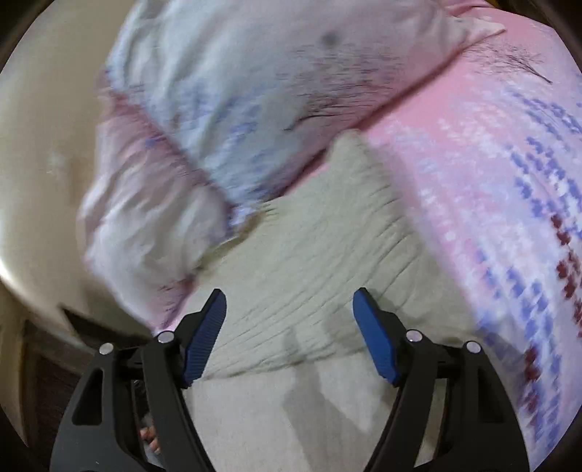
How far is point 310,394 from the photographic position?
126 millimetres

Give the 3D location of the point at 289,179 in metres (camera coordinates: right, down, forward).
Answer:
(0.006, -0.067, 0.269)

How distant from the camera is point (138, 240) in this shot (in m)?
0.33

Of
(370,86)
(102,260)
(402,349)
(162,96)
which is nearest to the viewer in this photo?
(402,349)

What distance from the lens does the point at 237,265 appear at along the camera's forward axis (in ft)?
0.94

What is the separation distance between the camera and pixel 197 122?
0.816ft

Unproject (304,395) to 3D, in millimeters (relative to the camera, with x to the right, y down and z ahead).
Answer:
(14, 117, 128)

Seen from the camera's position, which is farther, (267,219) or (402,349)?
(267,219)

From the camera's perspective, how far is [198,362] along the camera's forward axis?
71 millimetres

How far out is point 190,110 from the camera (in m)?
0.24

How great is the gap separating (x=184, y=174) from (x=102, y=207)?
189 mm

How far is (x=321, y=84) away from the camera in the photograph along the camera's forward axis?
0.576 ft

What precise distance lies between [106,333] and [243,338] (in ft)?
3.58

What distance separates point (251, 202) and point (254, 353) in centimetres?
19.6

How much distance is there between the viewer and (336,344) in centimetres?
13.4

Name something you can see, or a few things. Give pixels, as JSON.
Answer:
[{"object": "pink floral sheet", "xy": [491, 182]}]

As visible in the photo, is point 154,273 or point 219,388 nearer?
point 219,388

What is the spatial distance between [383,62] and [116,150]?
42.4 cm
